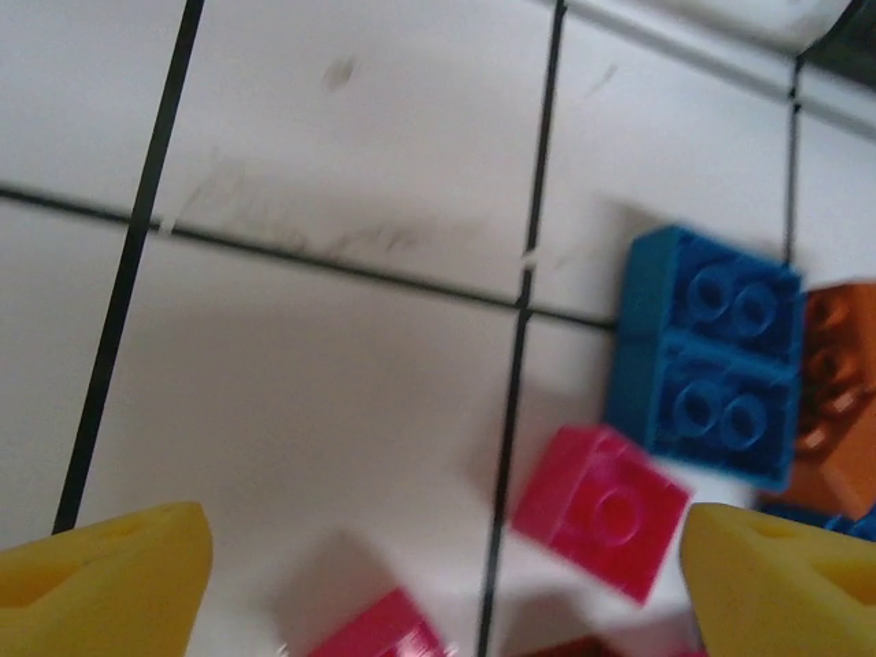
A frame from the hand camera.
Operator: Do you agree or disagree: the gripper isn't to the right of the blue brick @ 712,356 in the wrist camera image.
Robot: agree
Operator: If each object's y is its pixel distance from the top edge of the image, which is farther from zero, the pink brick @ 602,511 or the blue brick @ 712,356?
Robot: the pink brick
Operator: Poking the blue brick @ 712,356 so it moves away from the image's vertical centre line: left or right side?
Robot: left
